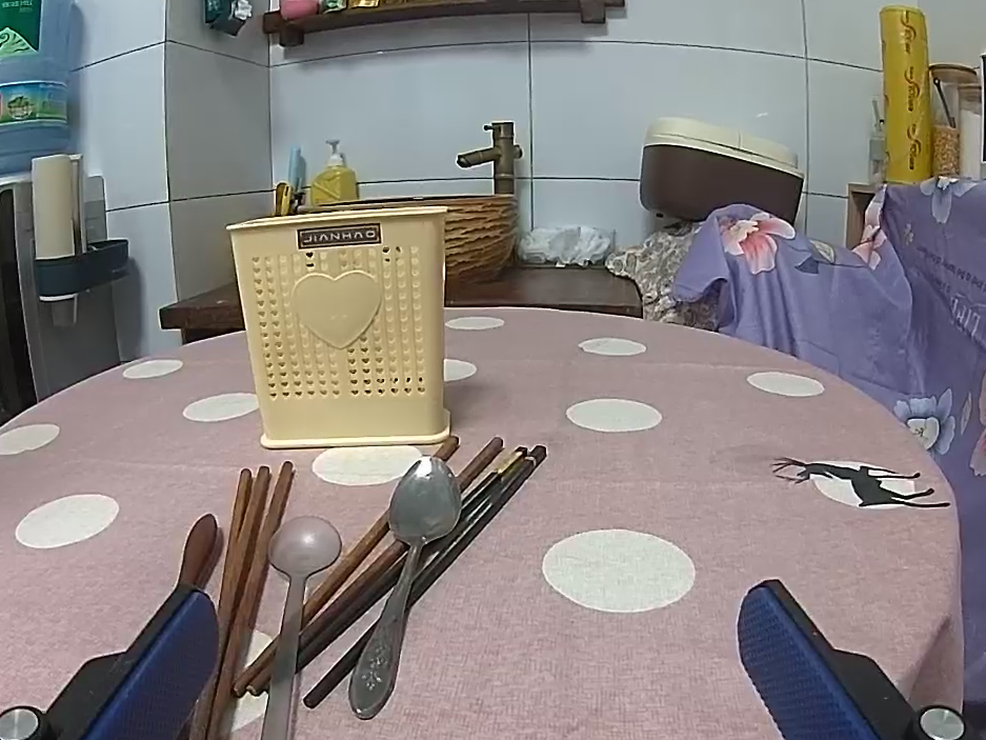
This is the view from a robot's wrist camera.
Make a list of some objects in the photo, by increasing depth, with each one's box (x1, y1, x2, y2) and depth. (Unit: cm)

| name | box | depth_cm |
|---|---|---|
| wooden chopstick | [235, 437, 503, 696] | 24.2 |
| black chopstick | [299, 457, 520, 672] | 25.9 |
| metal spoon | [348, 458, 461, 720] | 31.1 |
| black chopstick | [304, 445, 547, 708] | 35.0 |
| cream plastic utensil holder | [228, 206, 449, 449] | 40.3 |
| brown wicker basket | [327, 194, 516, 283] | 99.2 |
| yellow soap bottle | [308, 139, 359, 207] | 128.5 |

